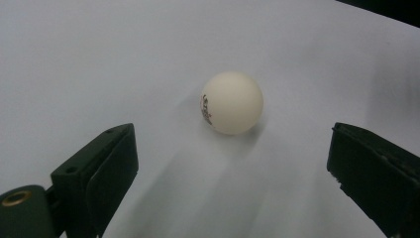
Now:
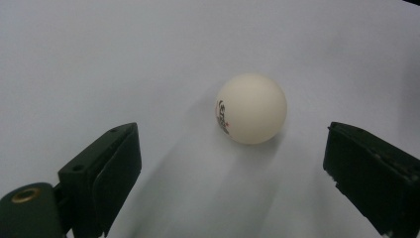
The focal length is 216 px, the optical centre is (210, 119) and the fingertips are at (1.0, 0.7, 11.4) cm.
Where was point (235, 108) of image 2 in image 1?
[217, 102]
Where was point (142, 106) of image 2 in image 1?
[135, 107]
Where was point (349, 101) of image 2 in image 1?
[323, 100]
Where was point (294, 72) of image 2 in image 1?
[274, 74]
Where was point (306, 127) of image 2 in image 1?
[284, 121]
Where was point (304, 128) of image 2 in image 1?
[282, 122]
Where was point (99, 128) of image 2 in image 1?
[97, 128]
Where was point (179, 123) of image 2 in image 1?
[169, 119]
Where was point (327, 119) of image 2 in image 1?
[303, 115]
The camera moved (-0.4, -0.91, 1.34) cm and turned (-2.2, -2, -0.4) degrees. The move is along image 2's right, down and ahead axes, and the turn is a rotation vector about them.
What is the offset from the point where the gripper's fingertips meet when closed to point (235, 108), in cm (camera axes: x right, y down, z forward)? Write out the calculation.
In image 1: (217, 102)
Lens distortion: small
Corrected for the turn = (217, 102) rotated by (2.2, 2, 0.4) degrees = (225, 94)
Parallax in y = 94 − 108 = -14 px
Pixels from centre = 94 − 119 = -25 px
Depth = (focal length × move down − pixels from centre × move ahead) / parallax = (216 × (-0.91) − (-25) × 1.34) / (-14) = (-196.56 − (-33.5)) / (-14) = -163.06 / (-14) = 11.6 cm
Right of the camera = (x − centre x) × depth / focal length = (235 − 210) × 11.6 / 216 = 1.3 cm
Down from the camera = (y − centre y) × depth / focal length = (108 − 119) × 11.6 / 216 = -0.6 cm
Offset = (right, down, depth) − fingertips = (1.3, -0.6, 11.6) − (1.0, 0.7, 11.4) = (0.3, -1.3, 0.2) cm
Between the fingers? maybe
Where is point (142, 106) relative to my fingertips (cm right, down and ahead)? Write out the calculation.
In image 1: (135, 107)
Lens distortion: small
Corrected for the turn = (135, 107) rotated by (2.2, 2, 0.4) degrees = (143, 98)
Parallax in y = 98 − 106 = -8 px, too small to triangulate
Depth ≈ 14.3 cm
Right of the camera = (x − centre x) × depth / focal length = (142 − 210) × 14.3 / 216 = -4.5 cm
Down from the camera = (y − centre y) × depth / focal length = (106 − 119) × 14.3 / 216 = -0.9 cm
Offset = (right, down, depth) − fingertips = (-4.5, -0.9, 14.3) − (1.0, 0.7, 11.4) = (-5.5, -1.6, 2.9) cm
Between the fingers? no
